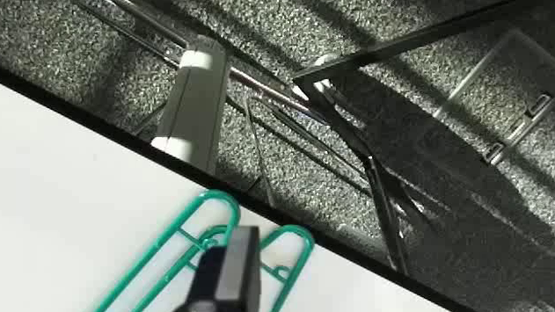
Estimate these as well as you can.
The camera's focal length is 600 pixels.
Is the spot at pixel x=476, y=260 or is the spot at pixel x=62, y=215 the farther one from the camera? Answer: The spot at pixel x=476, y=260
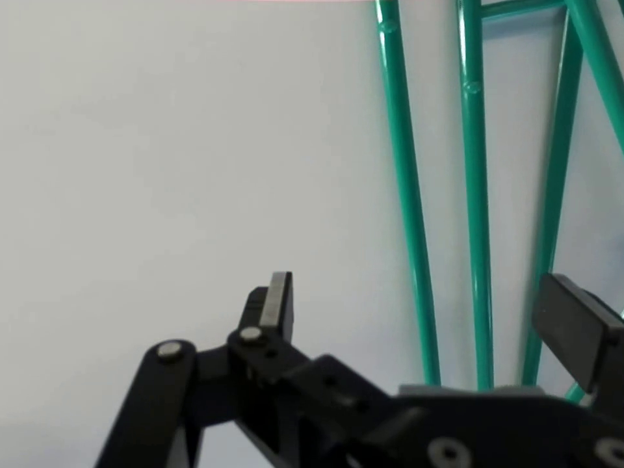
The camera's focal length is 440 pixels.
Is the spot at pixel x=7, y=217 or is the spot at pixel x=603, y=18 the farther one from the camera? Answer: The spot at pixel x=7, y=217
